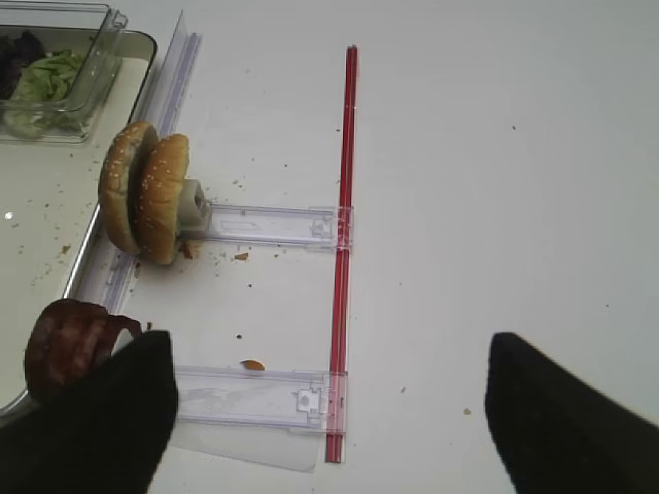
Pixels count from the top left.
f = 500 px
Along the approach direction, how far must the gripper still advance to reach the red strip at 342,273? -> Approx. 24.4 centimeters.
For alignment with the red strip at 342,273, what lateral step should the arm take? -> 0.9 centimeters right, roughly.
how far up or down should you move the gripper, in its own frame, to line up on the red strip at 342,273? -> Move the gripper 9.6 centimeters down.
